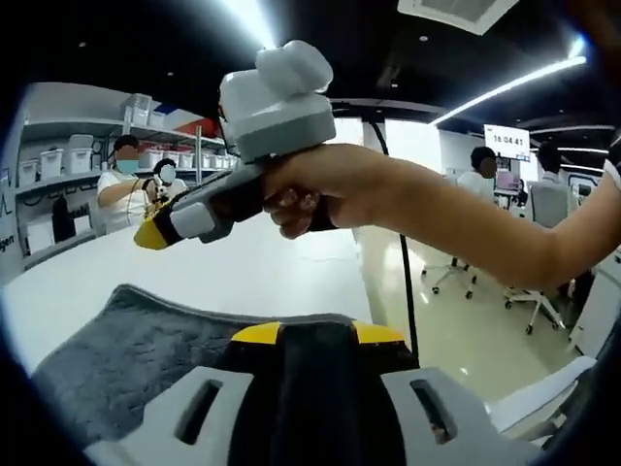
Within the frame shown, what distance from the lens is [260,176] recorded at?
126mm

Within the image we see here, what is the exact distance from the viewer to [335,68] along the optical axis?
2.98m

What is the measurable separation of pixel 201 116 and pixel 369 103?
407.3 cm

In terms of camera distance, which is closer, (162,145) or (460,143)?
(162,145)

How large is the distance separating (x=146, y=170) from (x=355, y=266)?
9.792 ft

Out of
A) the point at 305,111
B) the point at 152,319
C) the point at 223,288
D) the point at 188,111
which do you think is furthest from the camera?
the point at 188,111

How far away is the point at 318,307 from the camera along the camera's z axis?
9.02 inches

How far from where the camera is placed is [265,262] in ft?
1.20

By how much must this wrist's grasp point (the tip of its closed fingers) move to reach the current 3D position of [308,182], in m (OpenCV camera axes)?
(-0.001, -0.082, 0.003)

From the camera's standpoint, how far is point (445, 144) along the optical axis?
15.690 feet

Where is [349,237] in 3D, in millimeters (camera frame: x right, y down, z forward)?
(86, 13, 497)

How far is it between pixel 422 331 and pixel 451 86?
477.7 centimetres

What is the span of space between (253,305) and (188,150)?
424.4 cm

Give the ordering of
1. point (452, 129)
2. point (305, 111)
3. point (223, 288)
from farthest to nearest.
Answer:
point (452, 129)
point (223, 288)
point (305, 111)

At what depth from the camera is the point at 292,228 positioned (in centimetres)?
15.9

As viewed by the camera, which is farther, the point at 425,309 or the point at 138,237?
the point at 425,309

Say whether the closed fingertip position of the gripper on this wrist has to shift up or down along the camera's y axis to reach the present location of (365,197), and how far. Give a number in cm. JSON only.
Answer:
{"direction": "up", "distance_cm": 7.2}

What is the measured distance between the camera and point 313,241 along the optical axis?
0.48m

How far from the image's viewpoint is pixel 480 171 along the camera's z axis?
1142 mm

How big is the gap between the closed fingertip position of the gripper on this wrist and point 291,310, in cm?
11.0

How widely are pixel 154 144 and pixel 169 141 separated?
0.34 metres

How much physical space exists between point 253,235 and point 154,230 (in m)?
0.43

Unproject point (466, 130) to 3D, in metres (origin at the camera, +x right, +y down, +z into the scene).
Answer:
(4.608, -3.073, 4.441)

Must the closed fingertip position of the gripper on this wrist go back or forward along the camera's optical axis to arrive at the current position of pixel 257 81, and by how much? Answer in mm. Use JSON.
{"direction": "back", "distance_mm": 25}

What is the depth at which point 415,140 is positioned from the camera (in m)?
4.91

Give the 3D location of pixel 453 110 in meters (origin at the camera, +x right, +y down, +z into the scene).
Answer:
(3.560, -3.110, 3.697)

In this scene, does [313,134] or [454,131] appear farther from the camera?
[454,131]
